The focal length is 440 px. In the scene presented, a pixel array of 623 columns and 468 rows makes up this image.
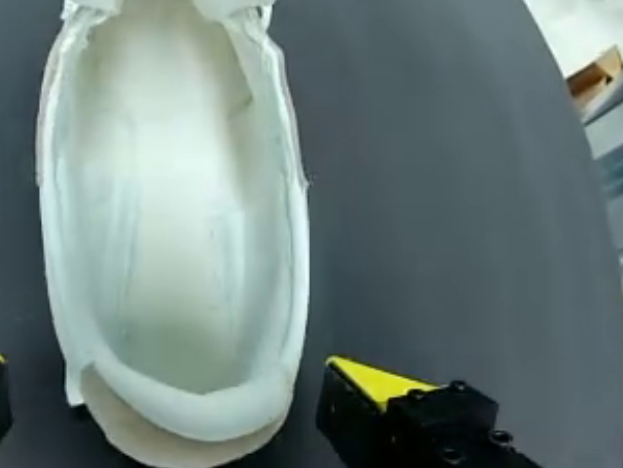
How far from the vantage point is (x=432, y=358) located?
0.255 metres

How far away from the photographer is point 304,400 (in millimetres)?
218

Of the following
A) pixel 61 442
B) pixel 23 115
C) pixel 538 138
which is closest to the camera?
pixel 61 442

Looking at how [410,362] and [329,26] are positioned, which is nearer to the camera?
[410,362]

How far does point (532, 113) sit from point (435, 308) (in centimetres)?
22.2

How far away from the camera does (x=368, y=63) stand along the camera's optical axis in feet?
0.955

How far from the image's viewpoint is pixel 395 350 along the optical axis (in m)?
0.245

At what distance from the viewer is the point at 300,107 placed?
0.847 feet

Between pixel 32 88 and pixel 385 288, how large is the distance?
23.0 centimetres

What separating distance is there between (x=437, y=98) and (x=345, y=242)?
0.465 feet

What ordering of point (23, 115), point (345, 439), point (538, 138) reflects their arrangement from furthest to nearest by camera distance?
point (538, 138) → point (23, 115) → point (345, 439)

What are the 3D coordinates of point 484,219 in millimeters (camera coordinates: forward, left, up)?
(298, -126, 8)

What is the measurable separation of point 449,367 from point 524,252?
112mm

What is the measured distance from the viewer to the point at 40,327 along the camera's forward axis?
0.568 feet

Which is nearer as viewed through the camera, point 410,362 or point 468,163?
point 410,362

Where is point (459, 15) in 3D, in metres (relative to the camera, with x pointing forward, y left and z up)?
(0.359, -0.152, 0.191)

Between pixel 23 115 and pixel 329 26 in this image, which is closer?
pixel 23 115

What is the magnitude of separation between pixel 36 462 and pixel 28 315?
2.93 inches

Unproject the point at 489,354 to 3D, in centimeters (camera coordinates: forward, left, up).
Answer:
(27.4, -12.5, -8.0)

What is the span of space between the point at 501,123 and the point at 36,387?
36.8 centimetres

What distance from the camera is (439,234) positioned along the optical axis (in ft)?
0.908

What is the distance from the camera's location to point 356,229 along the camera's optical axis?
25.2 cm

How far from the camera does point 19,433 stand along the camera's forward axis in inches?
6.20
